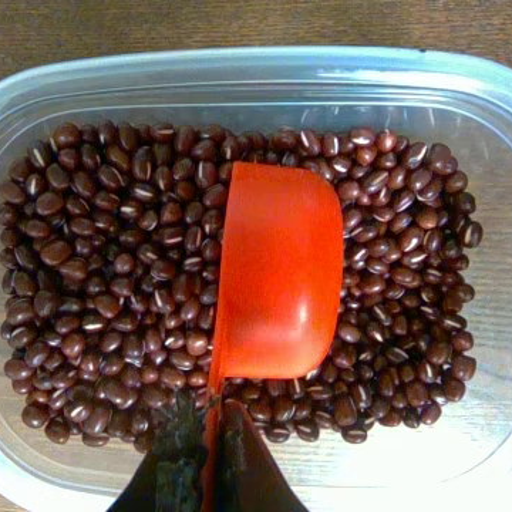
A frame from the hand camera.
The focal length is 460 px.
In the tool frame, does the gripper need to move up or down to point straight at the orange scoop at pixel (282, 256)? up
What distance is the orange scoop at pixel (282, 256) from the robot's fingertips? 3.9 centimeters
